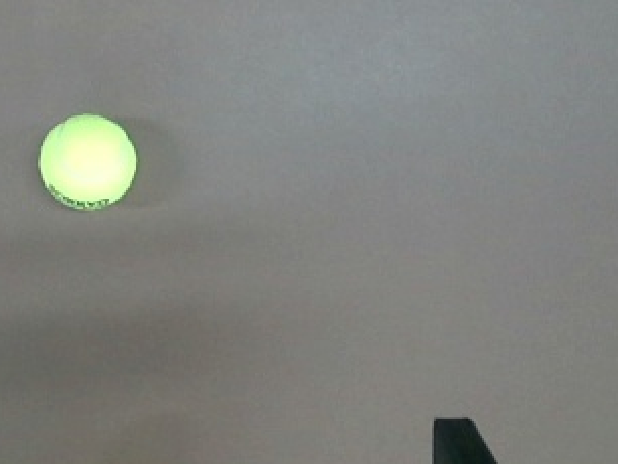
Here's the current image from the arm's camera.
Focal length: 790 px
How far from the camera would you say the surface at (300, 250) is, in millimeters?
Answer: Roughly 602 mm from the viewpoint.
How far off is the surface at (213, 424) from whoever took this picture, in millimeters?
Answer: About 615 mm from the camera.
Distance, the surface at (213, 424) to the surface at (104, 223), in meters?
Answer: Looks like 0.175 m.
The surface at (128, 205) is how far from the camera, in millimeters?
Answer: It's roughly 587 mm from the lens.
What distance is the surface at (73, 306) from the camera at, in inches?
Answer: Estimated at 23.4 in.
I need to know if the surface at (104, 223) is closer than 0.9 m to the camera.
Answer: yes
